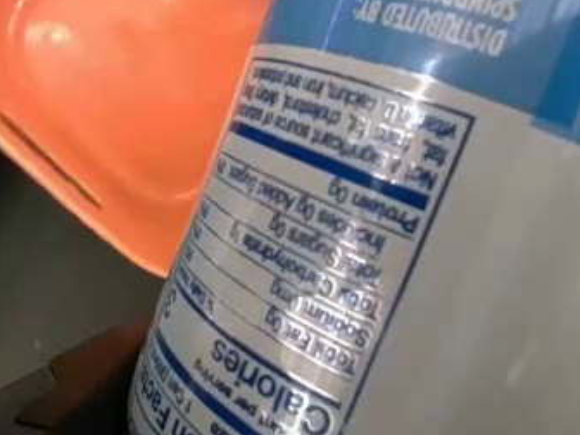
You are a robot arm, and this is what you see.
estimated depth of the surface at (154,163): 32.1 centimeters
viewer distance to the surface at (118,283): 33.0 centimeters
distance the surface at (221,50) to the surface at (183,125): 5.0 centimeters
